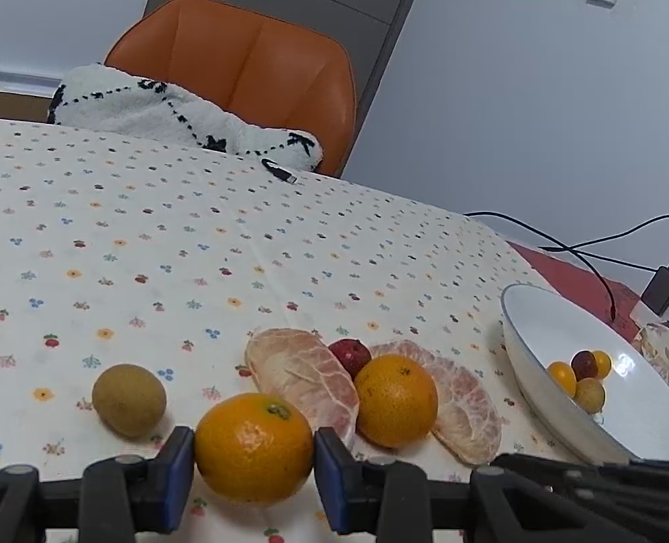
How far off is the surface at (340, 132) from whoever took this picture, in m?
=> 0.857
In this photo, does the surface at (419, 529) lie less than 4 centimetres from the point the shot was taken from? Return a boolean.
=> false
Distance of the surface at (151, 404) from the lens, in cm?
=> 16.1
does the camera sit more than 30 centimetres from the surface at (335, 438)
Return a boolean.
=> false
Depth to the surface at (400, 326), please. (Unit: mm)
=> 324
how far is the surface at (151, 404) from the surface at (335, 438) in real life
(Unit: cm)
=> 7.0
